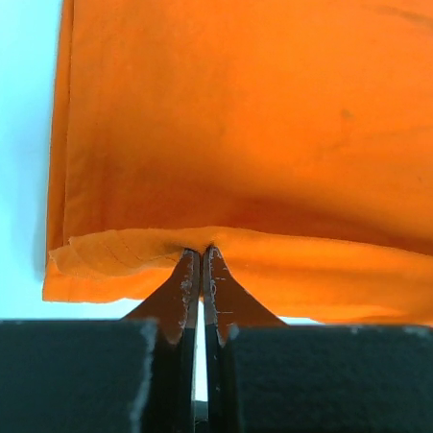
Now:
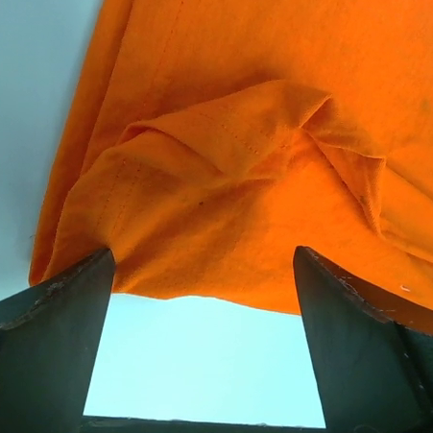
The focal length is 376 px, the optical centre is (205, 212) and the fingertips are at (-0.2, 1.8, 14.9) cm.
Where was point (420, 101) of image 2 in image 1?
[338, 112]
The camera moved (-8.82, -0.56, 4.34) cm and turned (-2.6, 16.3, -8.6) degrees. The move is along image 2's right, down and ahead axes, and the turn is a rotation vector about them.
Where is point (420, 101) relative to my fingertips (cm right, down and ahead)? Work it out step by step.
In image 1: (338, 112)
Lens distortion: small
Corrected for the turn = (338, 112) rotated by (2.6, -16.3, 8.6) degrees = (241, 113)
Disparity in x = 241 - 420 = -179 px
Pixels from centre = 241 - 205 = 36 px
Depth = (focal length × move right - pixels from centre × move ahead) / disparity = (376 × (-8.82) - 36 × 4.34) / (-179) = (-3316.32 - 156.24) / (-179) = -3472.56 / (-179) = 19.4 cm
Right of the camera = (x - centre x) × depth / focal length = (420 - 205) × 19.4 / 376 = 11.1 cm
Down from the camera = (y - centre y) × depth / focal length = (101 - 212) × 19.4 / 376 = -5.7 cm
Offset = (right, down, depth) - fingertips = (11.1, -5.7, 19.4) - (-0.2, 1.8, 14.9) = (11.3, -7.5, 4.5) cm
Between the fingers? no
